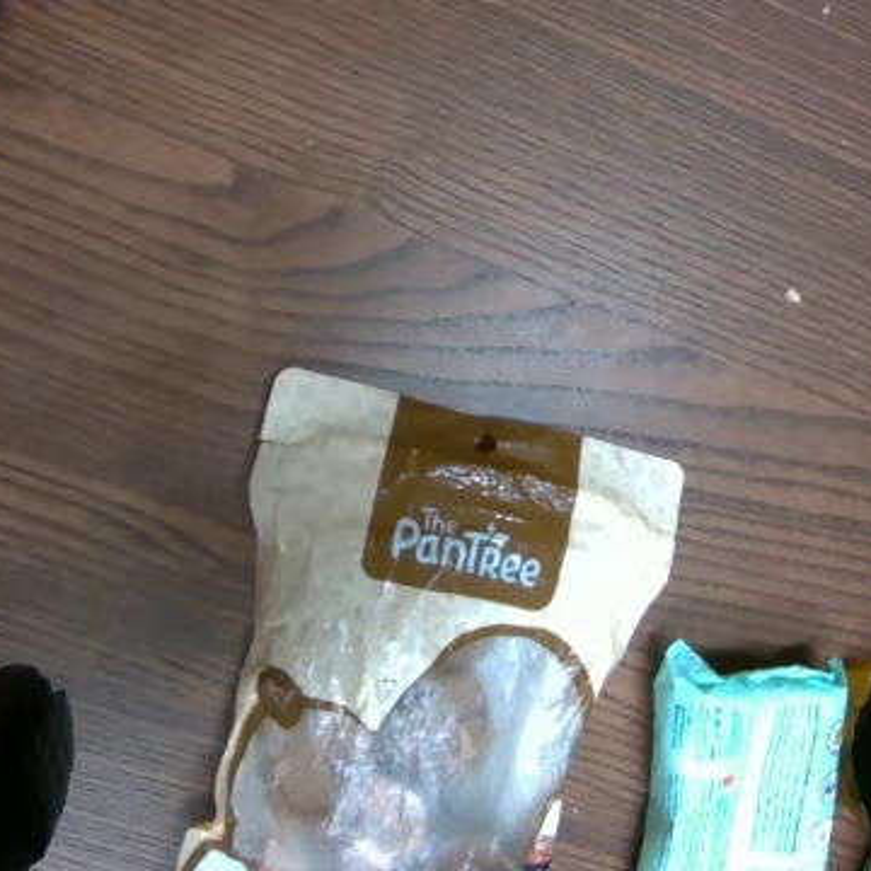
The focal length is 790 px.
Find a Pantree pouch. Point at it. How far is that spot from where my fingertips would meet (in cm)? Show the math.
Where the fingertips would meet: at (430, 715), depth ≈ 9.5 cm
Pantree pouch: at (465, 533), depth ≈ 27.0 cm
Ahead = object depth − fingertip depth = 27.0 − 9.5 = 17.5 cm
Right of the fingertips ≈ 1.0 cm
Down from the fingertips ≈ -0.1 cm
Distance = √(ahead² + right² + down²) = √(17.5² + 1.0² + (-0.1)²) = 17.5 cm
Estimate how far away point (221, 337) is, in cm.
28.3
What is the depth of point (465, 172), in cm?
29.0
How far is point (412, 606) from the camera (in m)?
0.264
